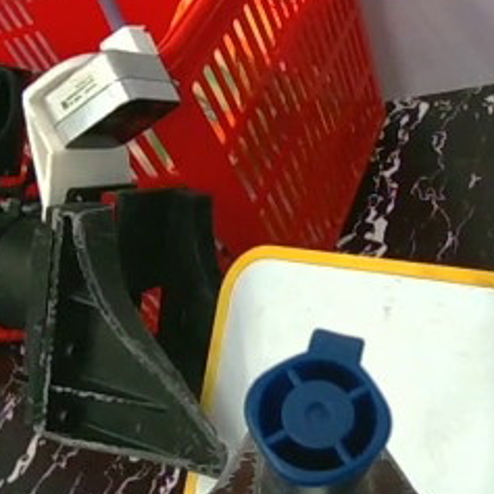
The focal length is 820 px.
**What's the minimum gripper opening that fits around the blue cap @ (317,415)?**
1.7 cm

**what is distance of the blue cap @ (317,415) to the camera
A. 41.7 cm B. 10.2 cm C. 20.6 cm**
B. 10.2 cm

